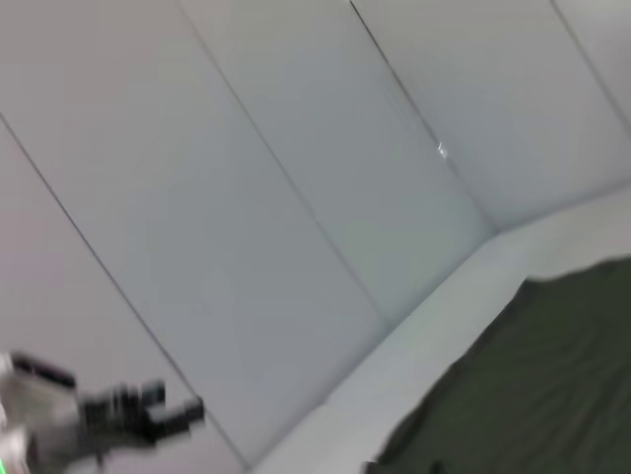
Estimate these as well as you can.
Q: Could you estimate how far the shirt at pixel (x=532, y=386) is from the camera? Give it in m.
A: 0.616 m
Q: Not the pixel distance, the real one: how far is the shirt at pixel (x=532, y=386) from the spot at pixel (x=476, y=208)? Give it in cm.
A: 83.4 cm
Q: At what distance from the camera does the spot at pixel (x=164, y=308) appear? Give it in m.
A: 0.999 m
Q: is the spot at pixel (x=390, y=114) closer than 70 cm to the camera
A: no
